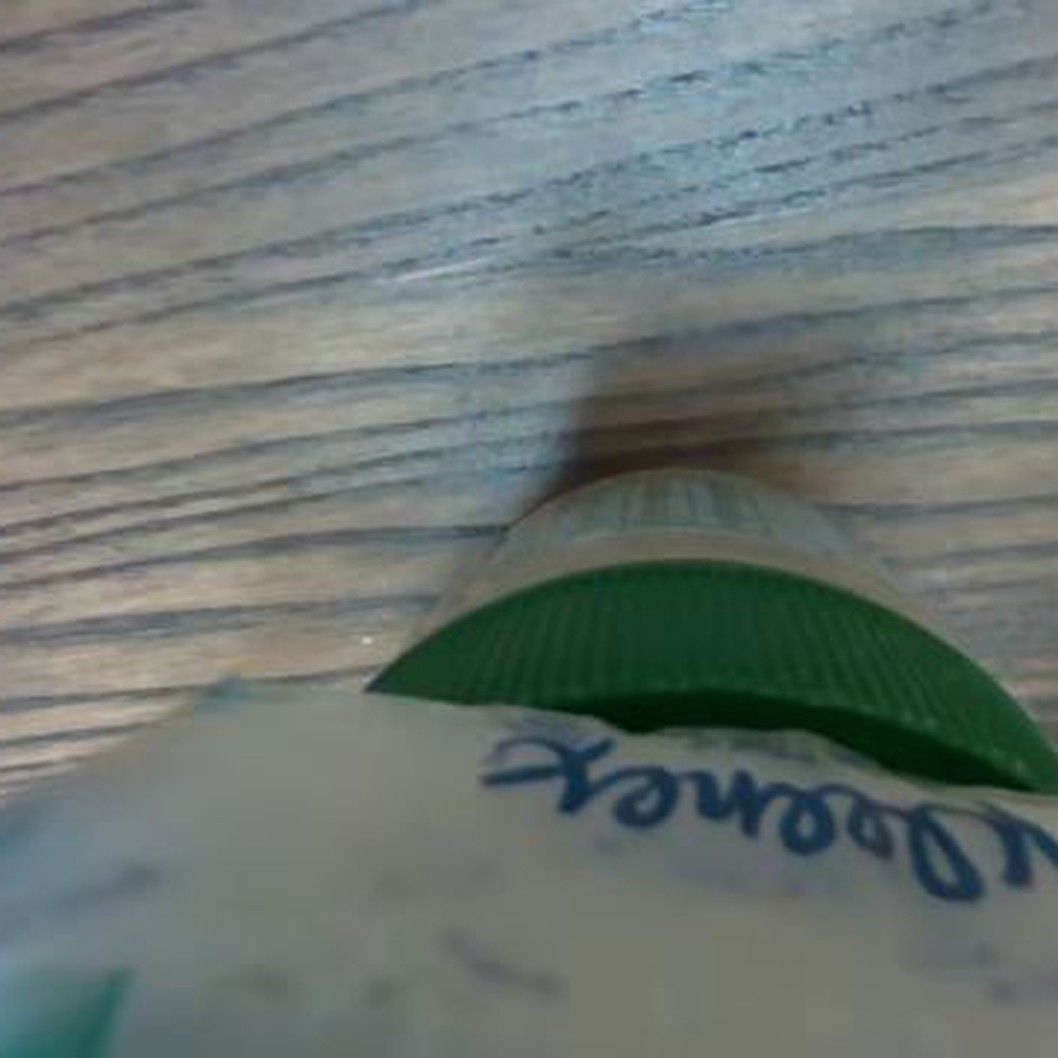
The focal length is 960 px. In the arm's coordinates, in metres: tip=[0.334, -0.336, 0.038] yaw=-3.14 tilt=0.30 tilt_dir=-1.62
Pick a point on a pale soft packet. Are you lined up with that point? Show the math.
Pale soft packet: pixel (606, 941)
Going straight down, the gripper lands at: (655, 718)
Gap right in the image ≈ -0.003 m
Gap up in the image ≈ 0.019 m (measured parallel to the ground, though from here the point appears below the landing spot)
Image right, in the arm's axes = (cos(yaw), sin(yaw)) = (cos(-3.14), sin(-3.14)) = (-1.000, -0.002)
Image up, in the arm's axes = (-sin(yaw), cos(yaw)) = (0.002, -1.000)
Move = gap right × image right + gap up × image up = -0.003 × (-1.000, -0.002) + 0.019 × (0.002, -1.000) = (0.003, -0.019) m
New position = tip + move = (0.334, -0.336) + (0.003, -0.019) = (0.337, -0.355) m
Length of the move = √(0.003² + (-0.019)²) = 0.019 m
Lined up (within 0.02 m)? 0.019 < 0.02, so yes
